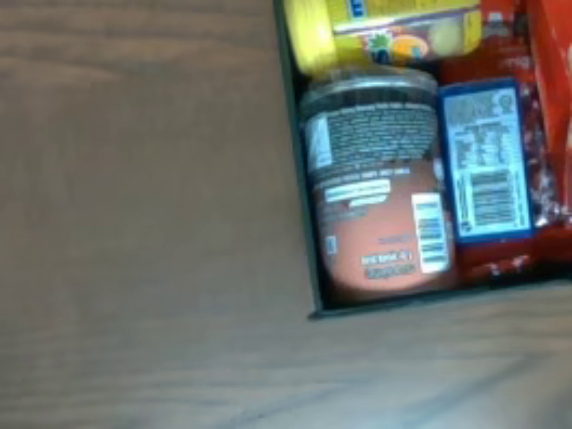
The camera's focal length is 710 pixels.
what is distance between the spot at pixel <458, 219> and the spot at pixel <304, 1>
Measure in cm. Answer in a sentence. The straight-line distance between the spot at pixel <458, 219> and the spot at pixel <304, 1> is 12.4 cm.
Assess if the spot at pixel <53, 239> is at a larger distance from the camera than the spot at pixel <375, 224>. Yes.
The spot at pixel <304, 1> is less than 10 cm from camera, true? No.
